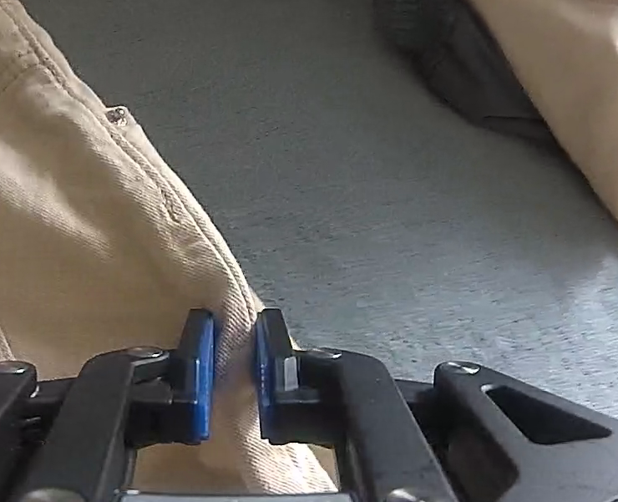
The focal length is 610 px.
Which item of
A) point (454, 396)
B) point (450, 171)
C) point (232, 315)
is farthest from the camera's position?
point (450, 171)

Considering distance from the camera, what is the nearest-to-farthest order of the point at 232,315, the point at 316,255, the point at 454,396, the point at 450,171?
1. the point at 454,396
2. the point at 232,315
3. the point at 316,255
4. the point at 450,171

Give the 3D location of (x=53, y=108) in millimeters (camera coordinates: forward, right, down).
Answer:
(170, -75, -41)

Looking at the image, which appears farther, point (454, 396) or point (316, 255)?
point (316, 255)

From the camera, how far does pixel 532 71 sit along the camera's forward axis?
31.9 cm

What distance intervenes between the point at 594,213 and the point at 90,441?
0.33 m

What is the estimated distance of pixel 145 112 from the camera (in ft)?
0.84

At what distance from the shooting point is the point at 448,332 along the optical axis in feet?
0.85

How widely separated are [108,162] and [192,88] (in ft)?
0.39

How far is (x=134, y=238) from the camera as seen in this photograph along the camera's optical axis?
0.16 m

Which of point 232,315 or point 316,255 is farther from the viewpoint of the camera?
point 316,255

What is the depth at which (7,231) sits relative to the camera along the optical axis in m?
0.16

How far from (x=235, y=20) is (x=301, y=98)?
5.8cm

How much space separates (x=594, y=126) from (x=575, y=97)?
0.063ft

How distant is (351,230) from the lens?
0.876ft

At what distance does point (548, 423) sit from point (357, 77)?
0.859 ft

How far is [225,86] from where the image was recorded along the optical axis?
11.05 inches

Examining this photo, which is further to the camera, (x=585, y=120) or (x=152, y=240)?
(x=585, y=120)

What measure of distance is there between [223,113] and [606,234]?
226mm

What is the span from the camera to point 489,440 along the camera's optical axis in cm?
7.5

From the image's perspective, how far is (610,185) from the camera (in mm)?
327

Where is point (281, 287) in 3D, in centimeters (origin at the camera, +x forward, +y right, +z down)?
(24.1, -1.0, 1.4)

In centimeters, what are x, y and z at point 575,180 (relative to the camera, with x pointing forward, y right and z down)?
(34.5, 16.0, -3.8)
